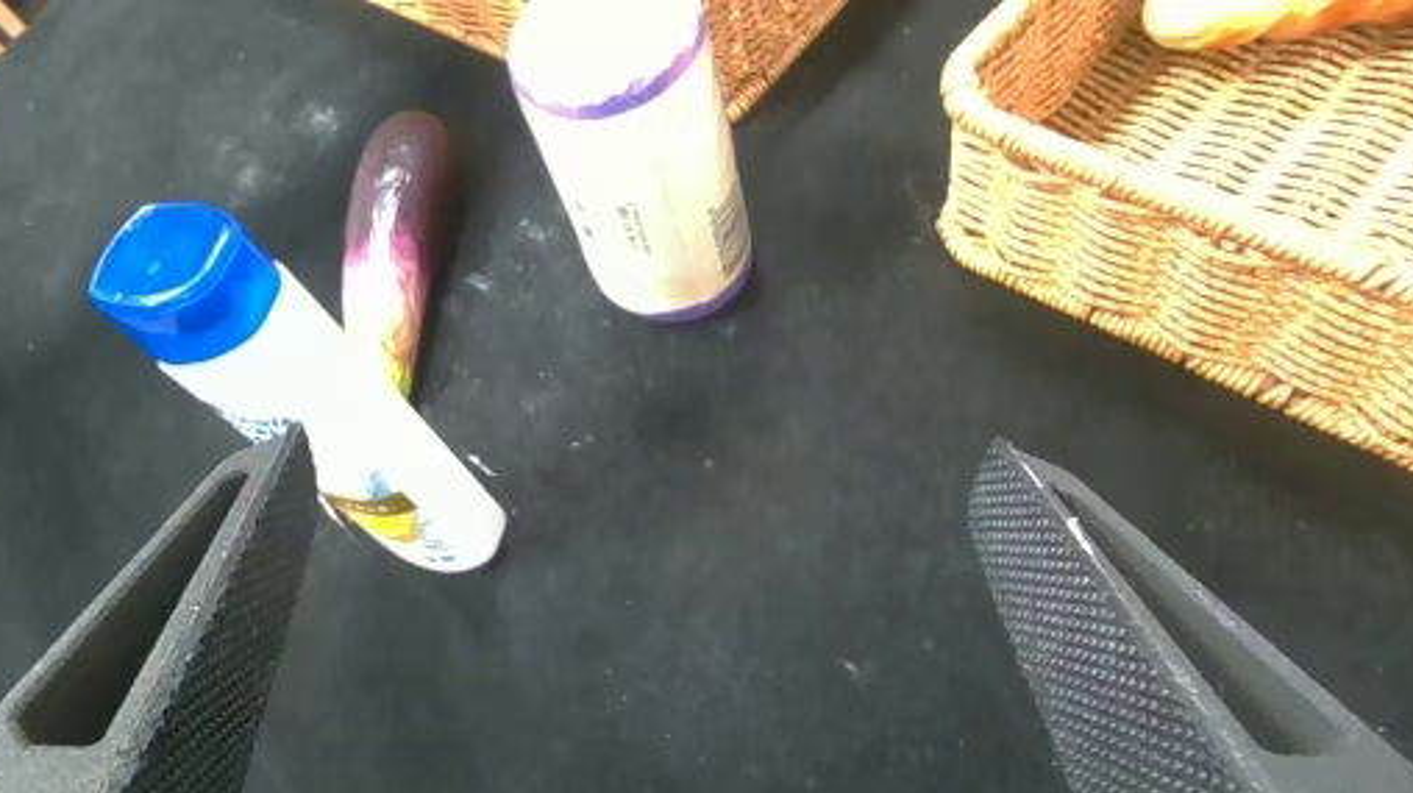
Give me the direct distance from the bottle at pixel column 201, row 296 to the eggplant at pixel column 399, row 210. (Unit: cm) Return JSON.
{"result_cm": 20.3}
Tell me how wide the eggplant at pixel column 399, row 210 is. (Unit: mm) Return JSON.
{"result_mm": 41}
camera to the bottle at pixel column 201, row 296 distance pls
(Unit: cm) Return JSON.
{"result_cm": 20.8}
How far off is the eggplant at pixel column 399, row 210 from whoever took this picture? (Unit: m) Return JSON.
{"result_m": 0.394}
